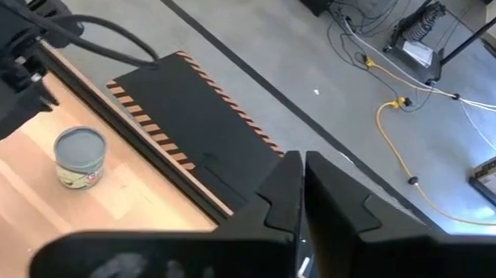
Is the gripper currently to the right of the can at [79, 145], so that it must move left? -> Yep
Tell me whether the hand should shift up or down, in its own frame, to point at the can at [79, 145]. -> Down
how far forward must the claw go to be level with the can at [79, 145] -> Roughly 12.0in
